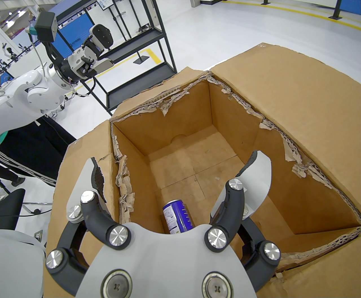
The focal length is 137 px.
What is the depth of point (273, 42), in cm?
155.2
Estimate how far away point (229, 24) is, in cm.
214.1
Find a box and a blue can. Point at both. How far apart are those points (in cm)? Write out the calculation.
Box: at (231, 118), depth ~ 25.1 cm
Blue can: at (178, 214), depth ~ 25.0 cm
Gap across the image ~ 20.6 cm
Depth gap = 25.1 - 25.0 = 0.1 cm
Distance = sqrt(gap across the image**2 + depth gap**2) = sqrt(20.6**2 + 0.1**2) = 20.6 cm
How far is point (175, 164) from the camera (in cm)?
35.8
